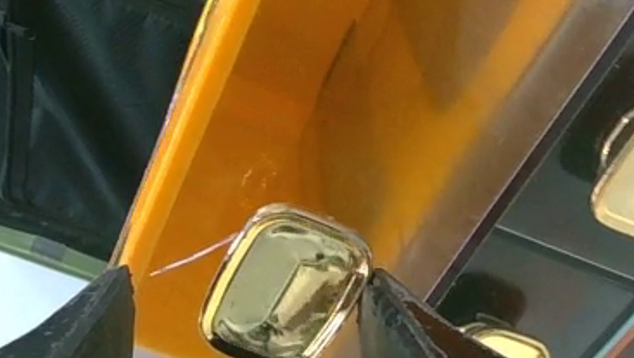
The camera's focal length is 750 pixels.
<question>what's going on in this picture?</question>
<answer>it's a close-up of a gripper's dark fingers around a shiny gold knob in front of an orange, see-through looking drawer, with more gold knobs on dark panels to the right.</answer>
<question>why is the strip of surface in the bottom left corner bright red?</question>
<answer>it's not red, that corner is a pale whitish blue.</answer>
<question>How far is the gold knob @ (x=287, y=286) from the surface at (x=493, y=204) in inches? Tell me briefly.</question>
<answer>I get 3.0 inches.</answer>
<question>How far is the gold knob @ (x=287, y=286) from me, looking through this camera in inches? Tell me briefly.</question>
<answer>5.6 inches from the camera.</answer>
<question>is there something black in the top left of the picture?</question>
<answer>yes, there's some dark black material up there.</answer>
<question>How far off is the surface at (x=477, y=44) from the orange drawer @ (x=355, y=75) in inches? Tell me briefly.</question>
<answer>Around 4.8 inches.</answer>
